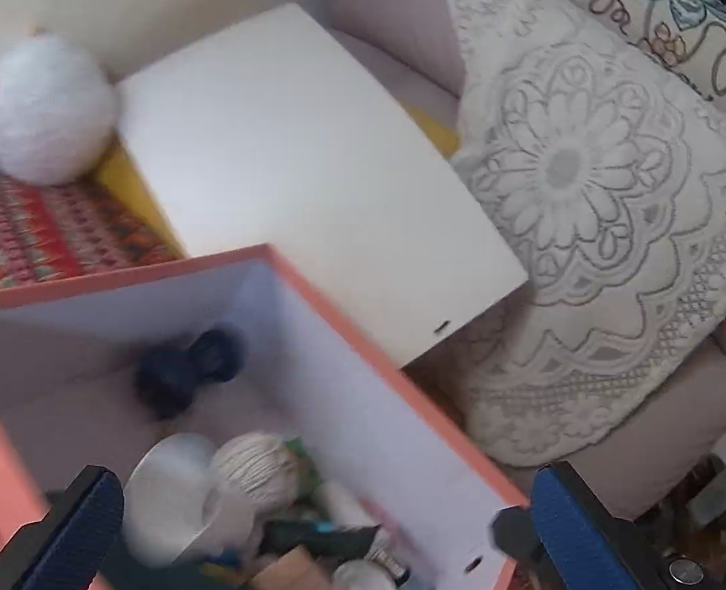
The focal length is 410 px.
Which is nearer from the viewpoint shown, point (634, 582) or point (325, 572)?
point (634, 582)

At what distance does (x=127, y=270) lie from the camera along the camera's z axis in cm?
27.7

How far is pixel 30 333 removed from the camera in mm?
215

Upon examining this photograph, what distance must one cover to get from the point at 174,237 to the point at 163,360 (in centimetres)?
21.7

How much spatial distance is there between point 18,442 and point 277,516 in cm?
22.4

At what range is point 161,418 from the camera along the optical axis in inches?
13.18

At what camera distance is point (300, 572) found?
0.26 metres

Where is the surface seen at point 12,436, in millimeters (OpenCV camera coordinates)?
(-263, 104, 216)

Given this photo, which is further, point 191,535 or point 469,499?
point 469,499

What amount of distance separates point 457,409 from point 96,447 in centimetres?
49.6

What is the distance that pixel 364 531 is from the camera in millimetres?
313

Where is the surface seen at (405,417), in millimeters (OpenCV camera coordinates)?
(43, 120, 397)

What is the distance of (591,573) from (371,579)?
0.29m

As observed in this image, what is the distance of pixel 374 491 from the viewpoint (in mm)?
427

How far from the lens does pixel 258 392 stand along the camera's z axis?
1.465 feet

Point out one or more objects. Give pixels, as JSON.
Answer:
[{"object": "lace-covered sofa", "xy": [598, 191]}]

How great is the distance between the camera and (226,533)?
253 millimetres

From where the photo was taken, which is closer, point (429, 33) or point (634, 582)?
point (634, 582)
